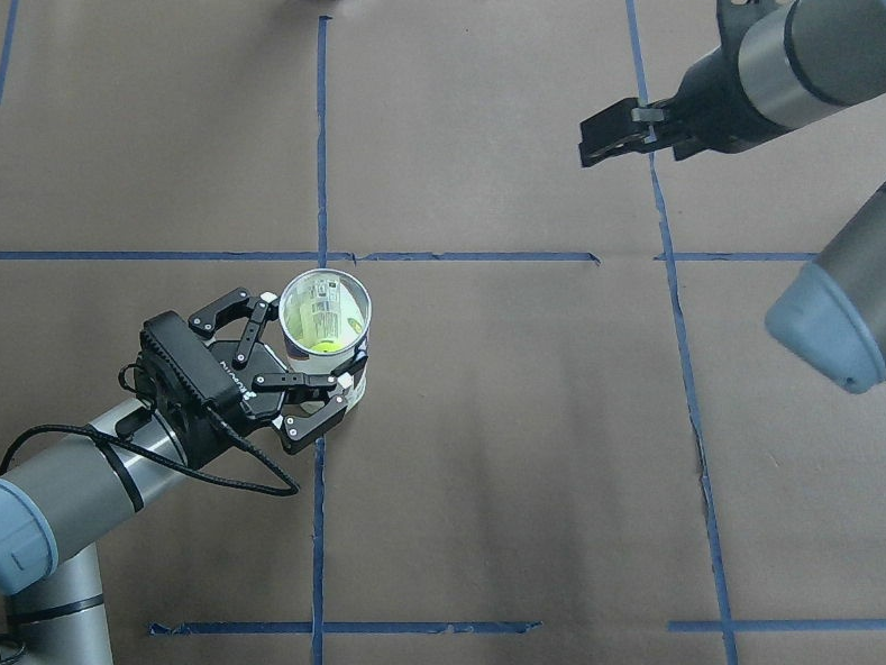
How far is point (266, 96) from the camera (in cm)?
97.6
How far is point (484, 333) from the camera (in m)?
0.863
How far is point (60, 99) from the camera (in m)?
0.971
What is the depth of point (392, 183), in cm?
93.5
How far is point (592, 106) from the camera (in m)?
0.975
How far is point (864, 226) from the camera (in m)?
0.458
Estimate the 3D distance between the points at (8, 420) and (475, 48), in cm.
71.7
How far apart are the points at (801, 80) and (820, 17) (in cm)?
3.7
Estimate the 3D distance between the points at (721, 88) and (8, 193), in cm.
76.0
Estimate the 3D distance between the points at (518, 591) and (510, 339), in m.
0.265
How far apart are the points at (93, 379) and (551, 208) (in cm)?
55.7
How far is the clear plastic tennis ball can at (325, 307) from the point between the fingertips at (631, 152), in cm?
30.2
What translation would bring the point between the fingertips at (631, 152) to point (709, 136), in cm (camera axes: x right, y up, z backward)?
0.5, -2.2, 13.3
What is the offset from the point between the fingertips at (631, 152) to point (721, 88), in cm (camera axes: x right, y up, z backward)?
-0.2, 0.1, 16.5
